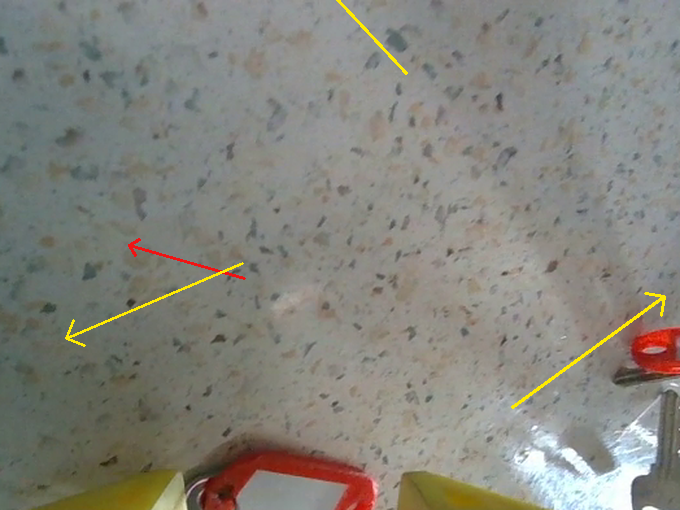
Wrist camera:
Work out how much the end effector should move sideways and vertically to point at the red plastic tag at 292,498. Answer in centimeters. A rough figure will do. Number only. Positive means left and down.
(0, 2)
